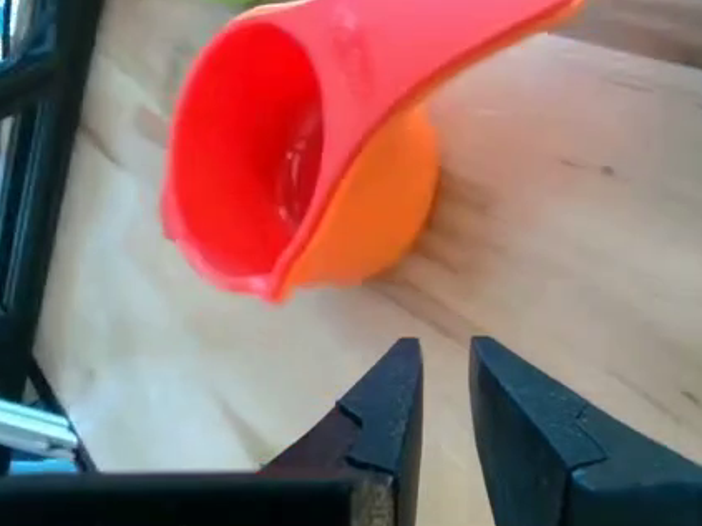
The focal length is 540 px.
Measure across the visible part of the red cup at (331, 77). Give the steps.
Physical size ≈ 7.0 cm
Endpoints: (240, 14), (437, 150)
Size in pixels = √((437 - 240)² + (150 - 14)²) = 239 px
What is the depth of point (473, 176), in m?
0.174
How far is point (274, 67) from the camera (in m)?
0.169
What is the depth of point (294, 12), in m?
0.143
